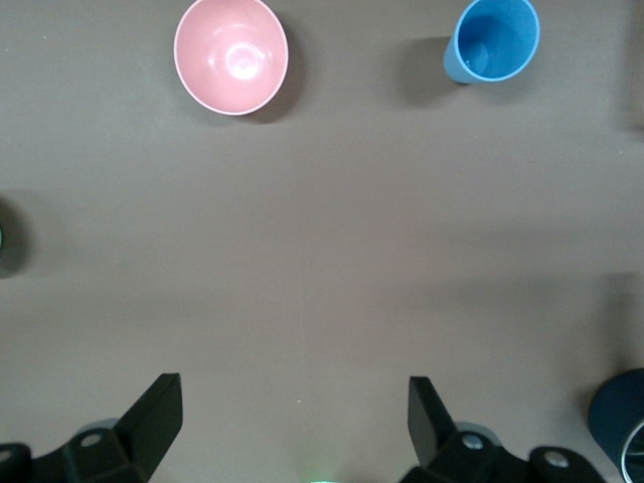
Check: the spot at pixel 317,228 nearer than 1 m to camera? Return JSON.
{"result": true}
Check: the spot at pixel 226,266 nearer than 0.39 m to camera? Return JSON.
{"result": false}
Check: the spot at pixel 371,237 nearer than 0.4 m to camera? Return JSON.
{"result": false}
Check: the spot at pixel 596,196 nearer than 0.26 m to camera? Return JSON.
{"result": false}
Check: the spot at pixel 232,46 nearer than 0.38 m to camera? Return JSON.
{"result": false}
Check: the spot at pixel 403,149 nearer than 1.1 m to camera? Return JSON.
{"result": true}
